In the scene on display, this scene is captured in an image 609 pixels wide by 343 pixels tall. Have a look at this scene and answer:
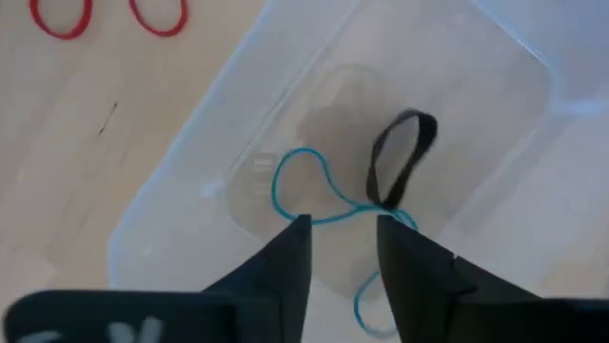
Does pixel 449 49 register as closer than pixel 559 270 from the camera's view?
Yes

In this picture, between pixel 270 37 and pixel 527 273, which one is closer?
pixel 270 37

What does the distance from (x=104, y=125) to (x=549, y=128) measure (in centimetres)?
24.9

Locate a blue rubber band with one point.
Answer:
[314,194]

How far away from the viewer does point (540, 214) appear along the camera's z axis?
0.587ft

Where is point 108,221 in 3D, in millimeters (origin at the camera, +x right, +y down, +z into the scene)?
(-117, 27, 180)

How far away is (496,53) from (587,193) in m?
0.099

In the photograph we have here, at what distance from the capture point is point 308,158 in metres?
0.170

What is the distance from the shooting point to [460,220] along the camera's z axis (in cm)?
17.9

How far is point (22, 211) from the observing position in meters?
0.179

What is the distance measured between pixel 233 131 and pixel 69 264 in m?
0.129

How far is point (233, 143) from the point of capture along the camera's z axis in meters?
0.172

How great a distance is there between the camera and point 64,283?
186 mm

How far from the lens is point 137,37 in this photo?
16.3 cm

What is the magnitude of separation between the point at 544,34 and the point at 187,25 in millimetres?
190

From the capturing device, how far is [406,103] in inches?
6.56

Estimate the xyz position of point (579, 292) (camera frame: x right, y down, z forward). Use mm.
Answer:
(167, 72, 187)
